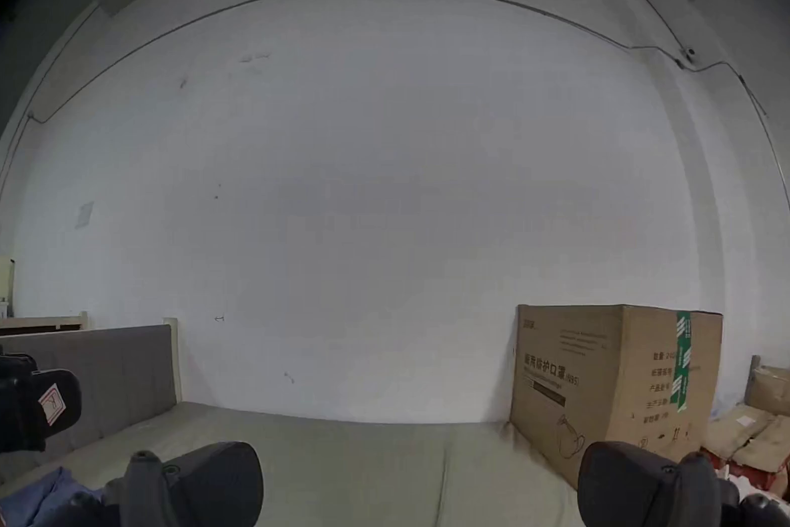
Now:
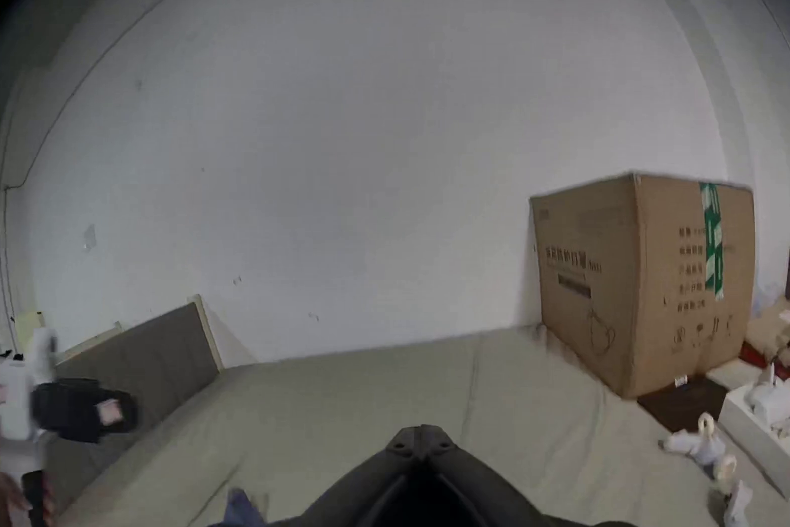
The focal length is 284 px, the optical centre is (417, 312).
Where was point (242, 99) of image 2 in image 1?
[274, 139]
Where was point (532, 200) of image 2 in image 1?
[519, 308]
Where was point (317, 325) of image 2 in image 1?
[290, 385]
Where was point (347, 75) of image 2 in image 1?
[378, 150]
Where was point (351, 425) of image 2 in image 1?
[321, 498]
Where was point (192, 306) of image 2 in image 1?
[167, 329]
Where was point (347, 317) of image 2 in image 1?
[321, 385]
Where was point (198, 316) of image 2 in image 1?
[169, 341]
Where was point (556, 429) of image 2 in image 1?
[525, 523]
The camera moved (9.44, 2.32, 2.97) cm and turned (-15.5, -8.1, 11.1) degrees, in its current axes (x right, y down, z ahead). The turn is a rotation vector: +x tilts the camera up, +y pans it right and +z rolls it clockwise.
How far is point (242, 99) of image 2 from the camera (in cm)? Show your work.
In image 1: (274, 139)
Lens distortion: too large to triangulate
Depth by eye ≈ 85.1 cm
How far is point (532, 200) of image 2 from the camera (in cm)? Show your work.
In image 1: (519, 308)
Lens distortion: too large to triangulate
Depth by eye ≈ 97.4 cm
